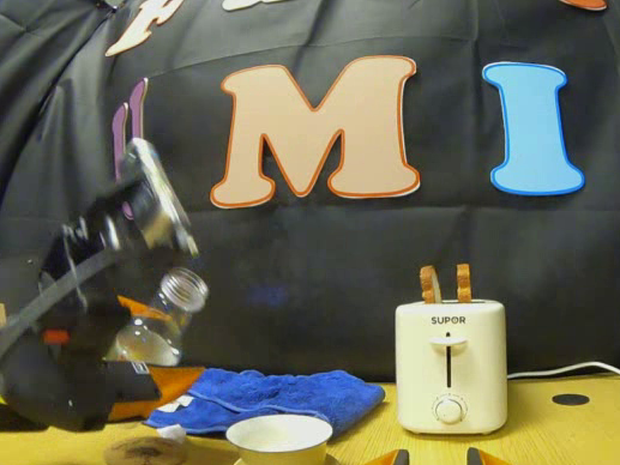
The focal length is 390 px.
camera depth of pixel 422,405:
37.0 cm
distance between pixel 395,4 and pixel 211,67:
43.1 cm
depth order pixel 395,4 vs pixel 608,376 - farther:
pixel 395,4
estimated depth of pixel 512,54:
61.4 cm
